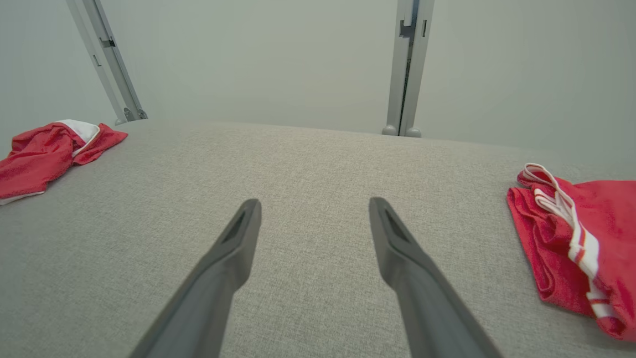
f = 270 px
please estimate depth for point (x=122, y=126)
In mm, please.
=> roughly 577 mm
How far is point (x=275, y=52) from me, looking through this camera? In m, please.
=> roughly 0.791 m
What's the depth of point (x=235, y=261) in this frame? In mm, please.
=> roughly 80 mm
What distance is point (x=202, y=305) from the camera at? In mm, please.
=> roughly 63 mm
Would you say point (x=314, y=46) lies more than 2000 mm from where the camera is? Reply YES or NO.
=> NO
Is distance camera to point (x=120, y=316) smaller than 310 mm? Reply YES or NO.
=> YES
